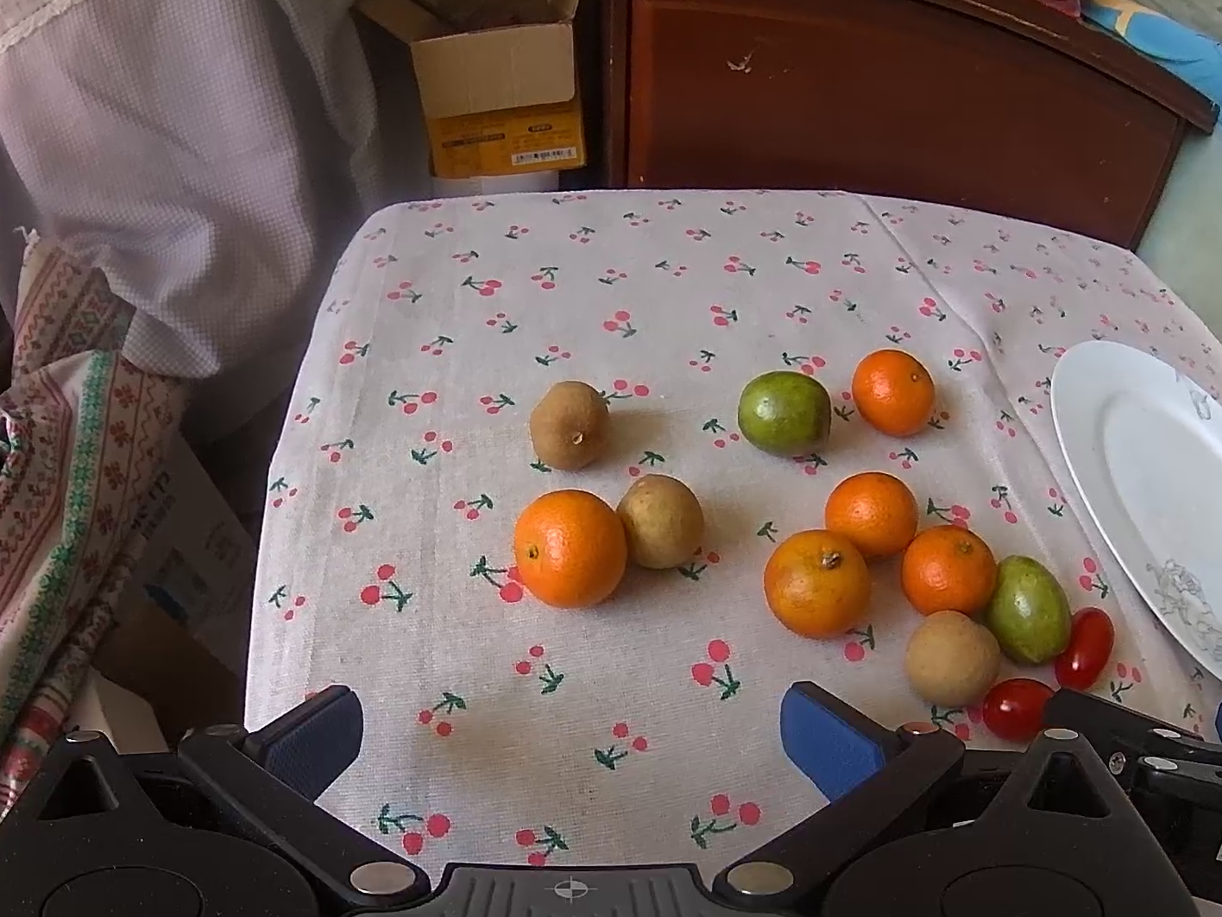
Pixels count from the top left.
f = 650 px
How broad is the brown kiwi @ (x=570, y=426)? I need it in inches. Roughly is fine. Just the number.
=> 1
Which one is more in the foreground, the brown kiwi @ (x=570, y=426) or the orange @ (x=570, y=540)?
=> orange
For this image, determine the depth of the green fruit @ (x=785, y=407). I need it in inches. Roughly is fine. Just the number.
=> 8
